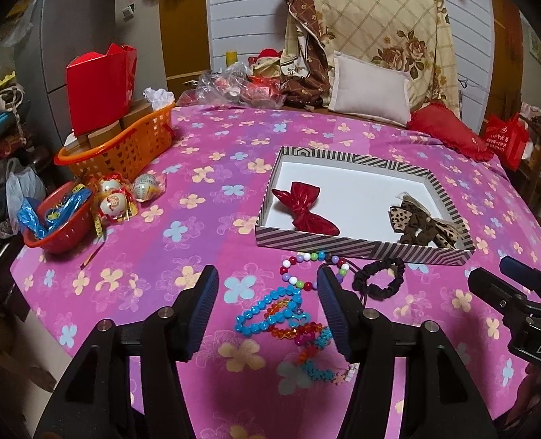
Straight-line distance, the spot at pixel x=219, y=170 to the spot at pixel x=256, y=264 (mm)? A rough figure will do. 220
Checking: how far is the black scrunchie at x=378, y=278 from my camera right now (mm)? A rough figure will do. 242
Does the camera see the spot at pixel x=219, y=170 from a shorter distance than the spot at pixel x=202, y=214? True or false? False
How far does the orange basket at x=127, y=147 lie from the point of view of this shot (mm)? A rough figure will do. 362
